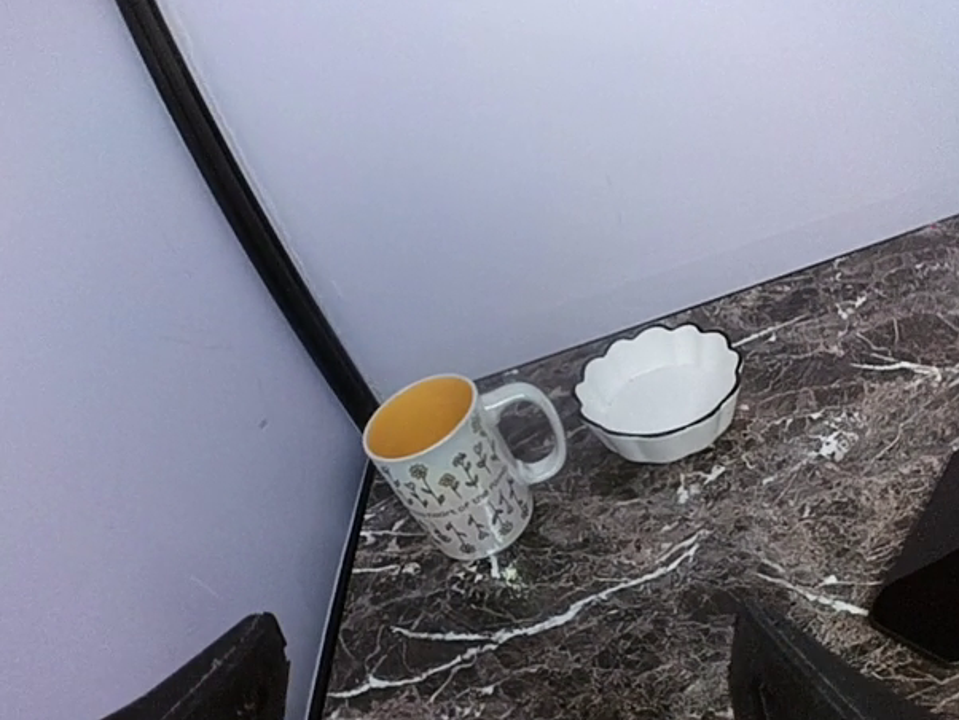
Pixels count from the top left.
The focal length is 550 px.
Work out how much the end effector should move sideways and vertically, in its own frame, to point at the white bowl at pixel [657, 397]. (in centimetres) right by 13.3 centimetres, down by 12.8 centimetres
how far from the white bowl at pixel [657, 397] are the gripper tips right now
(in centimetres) 38.9 centimetres
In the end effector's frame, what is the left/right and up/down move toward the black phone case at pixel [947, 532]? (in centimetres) right by 26.8 centimetres, down by 10.6 centimetres
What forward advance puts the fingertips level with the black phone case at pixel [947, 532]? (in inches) 4.6 inches
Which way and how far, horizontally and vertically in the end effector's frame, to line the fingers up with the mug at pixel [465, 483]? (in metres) left by 0.024 metres, down by 0.130 metres
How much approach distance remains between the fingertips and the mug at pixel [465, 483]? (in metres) 0.226 metres
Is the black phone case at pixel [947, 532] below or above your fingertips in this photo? above
